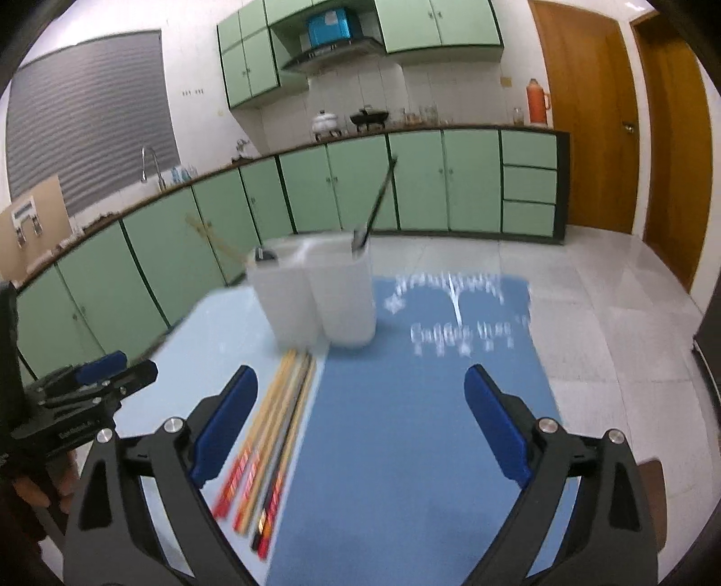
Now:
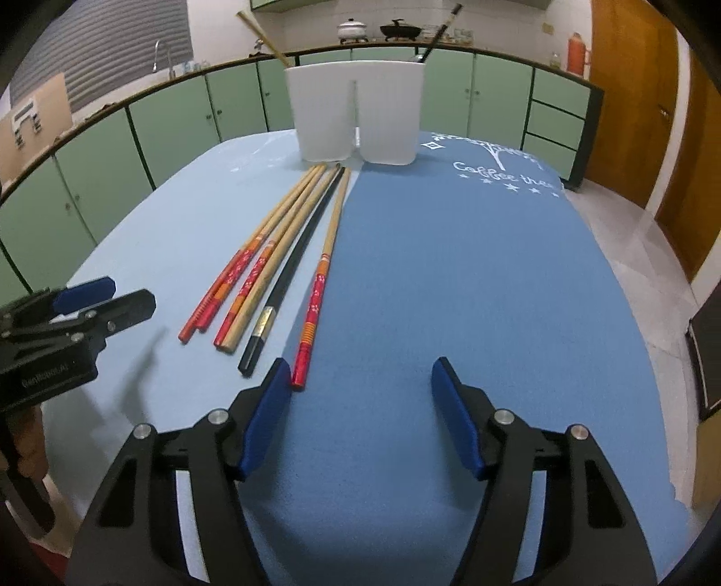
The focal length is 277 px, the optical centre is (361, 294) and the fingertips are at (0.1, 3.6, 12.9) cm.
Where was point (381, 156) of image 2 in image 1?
[344, 336]
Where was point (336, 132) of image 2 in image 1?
[301, 317]
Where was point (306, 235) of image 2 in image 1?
[283, 444]
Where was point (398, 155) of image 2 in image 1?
[357, 337]
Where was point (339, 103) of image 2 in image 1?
[299, 293]
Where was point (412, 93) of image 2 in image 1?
[356, 286]
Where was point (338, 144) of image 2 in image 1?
[306, 327]
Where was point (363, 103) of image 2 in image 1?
[318, 296]
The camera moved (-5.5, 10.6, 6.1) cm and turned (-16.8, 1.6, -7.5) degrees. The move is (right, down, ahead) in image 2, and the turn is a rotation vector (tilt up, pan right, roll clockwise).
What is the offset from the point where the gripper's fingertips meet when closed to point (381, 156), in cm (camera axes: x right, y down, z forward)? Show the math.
Same point in image 1: (344, 336)
Lens distortion: too large to triangulate
Depth by eye ≈ 28.4 cm
Right of the camera ≈ 2.2 cm
Down from the camera ≈ -15.6 cm
From the fingertips = (right, down, depth) - fingertips = (2.2, -15.6, 28.4) - (0.1, 3.6, 12.9) = (2.1, -19.2, 15.5) cm
Would closing now pinch that exact spot? no
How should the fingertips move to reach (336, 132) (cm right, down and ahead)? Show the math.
Same point in image 1: (301, 317)
Lens distortion: too large to triangulate
Depth by eye ≈ 27.4 cm
Right of the camera ≈ -2.9 cm
Down from the camera ≈ -18.3 cm
From the fingertips = (right, down, depth) - fingertips = (-2.9, -18.3, 27.4) - (0.1, 3.6, 12.9) = (-3.0, -21.9, 14.5) cm
Would closing now pinch that exact spot? no
